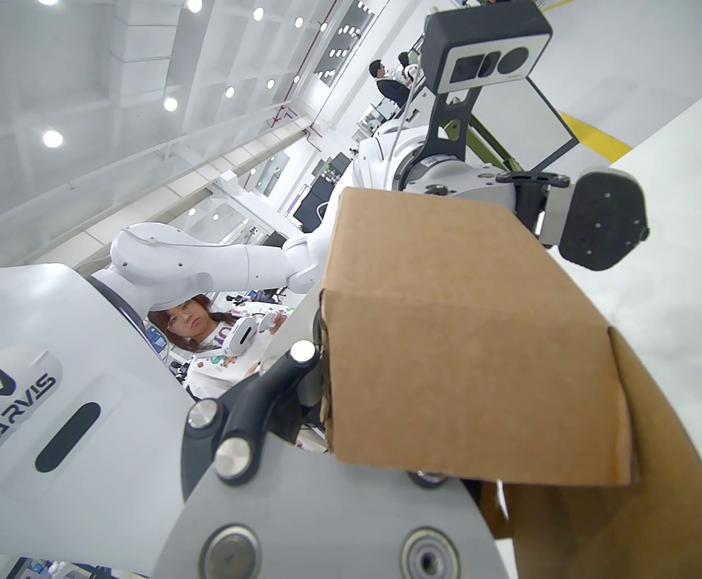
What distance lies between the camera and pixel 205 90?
4.63 metres

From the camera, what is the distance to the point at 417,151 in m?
0.24

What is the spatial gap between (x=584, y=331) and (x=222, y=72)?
6301mm

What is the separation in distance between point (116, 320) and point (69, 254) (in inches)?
210.20

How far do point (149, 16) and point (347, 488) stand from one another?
5499mm

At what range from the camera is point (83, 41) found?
9.269 ft

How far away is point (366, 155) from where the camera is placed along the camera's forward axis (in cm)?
30.2

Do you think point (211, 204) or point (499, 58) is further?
point (211, 204)

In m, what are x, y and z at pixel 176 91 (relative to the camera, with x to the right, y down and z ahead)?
(-2.888, -3.145, 4.304)

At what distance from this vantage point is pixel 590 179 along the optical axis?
0.14 meters

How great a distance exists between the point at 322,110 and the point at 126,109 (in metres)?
3.98

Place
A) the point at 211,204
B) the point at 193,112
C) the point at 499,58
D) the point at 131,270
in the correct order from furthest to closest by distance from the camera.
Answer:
the point at 211,204 > the point at 193,112 > the point at 131,270 > the point at 499,58

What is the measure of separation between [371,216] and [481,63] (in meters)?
0.13

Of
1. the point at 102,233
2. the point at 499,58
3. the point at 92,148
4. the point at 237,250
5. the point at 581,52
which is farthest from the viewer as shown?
the point at 102,233

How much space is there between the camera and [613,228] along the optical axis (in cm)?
13.4

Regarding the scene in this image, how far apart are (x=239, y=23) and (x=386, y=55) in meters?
2.81

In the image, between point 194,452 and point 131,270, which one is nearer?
point 194,452

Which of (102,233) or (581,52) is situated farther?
(102,233)

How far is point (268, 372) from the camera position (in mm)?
78

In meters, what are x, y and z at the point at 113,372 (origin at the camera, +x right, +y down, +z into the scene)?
(-0.254, 0.108, 0.271)

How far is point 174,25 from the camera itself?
11.717ft

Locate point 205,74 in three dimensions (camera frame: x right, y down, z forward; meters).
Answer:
(-2.437, -3.515, 4.410)

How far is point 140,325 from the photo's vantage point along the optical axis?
0.35 m
